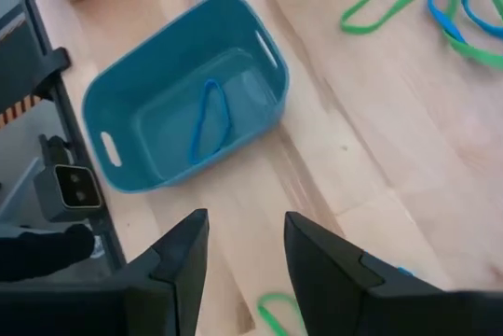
In this image, the blue basket at [164, 129] sits on the gripper's left.
